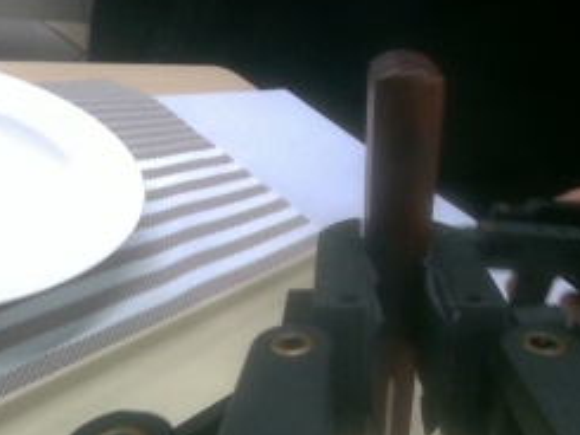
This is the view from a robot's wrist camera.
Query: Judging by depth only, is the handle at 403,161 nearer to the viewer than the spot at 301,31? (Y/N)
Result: Y
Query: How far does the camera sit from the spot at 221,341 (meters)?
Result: about 0.277 m
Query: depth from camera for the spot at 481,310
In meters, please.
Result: about 0.069 m
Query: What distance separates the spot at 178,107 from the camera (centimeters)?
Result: about 49.5 cm
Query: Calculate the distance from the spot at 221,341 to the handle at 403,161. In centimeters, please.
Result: about 21.7 cm
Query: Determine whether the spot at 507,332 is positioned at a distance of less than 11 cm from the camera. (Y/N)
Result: Y
